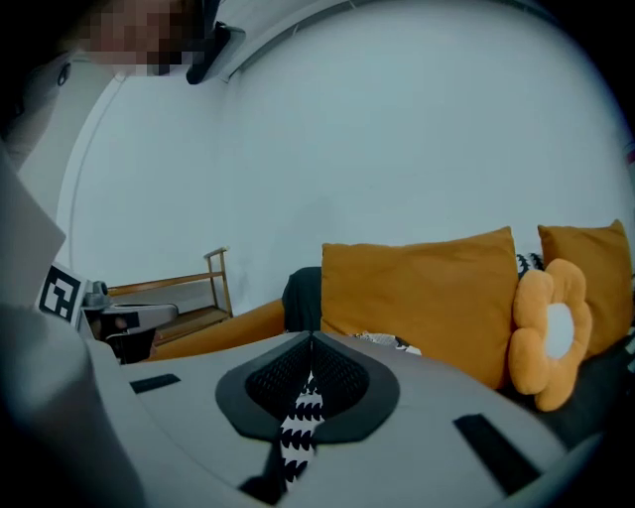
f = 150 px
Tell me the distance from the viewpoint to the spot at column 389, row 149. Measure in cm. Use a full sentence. Looking through the camera, the spot at column 389, row 149 is about 42.6 cm away.
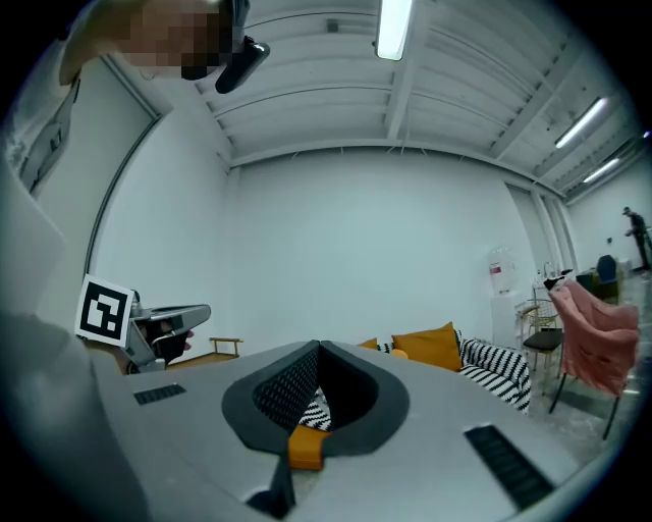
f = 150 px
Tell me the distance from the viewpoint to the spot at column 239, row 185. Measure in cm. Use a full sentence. Looking through the camera, the spot at column 239, row 185 is about 153.0 cm away.
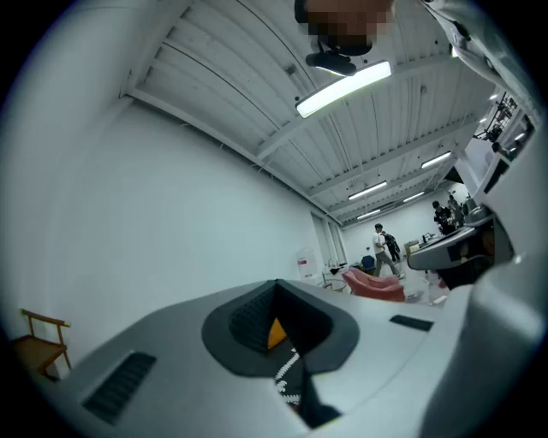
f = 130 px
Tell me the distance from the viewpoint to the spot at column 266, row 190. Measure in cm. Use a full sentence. Looking through the camera, the spot at column 266, row 190 is about 212.4 cm away.
